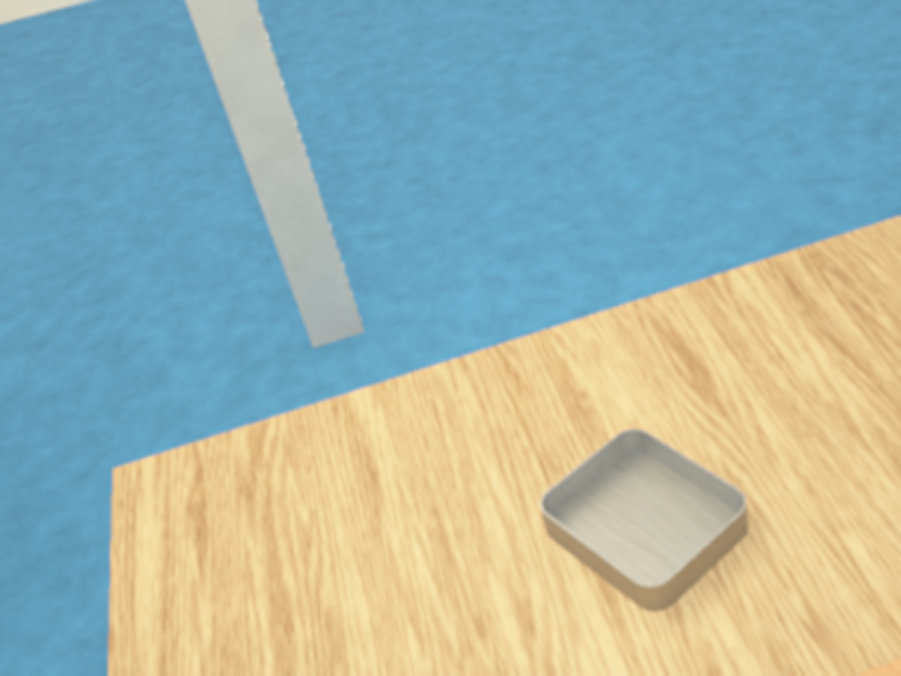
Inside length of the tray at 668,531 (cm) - 13.4 cm
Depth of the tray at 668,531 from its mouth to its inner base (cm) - 2.8 cm
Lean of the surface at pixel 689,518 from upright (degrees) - 90 deg
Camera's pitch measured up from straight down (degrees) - 52 deg
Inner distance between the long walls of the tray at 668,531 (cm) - 11.6 cm
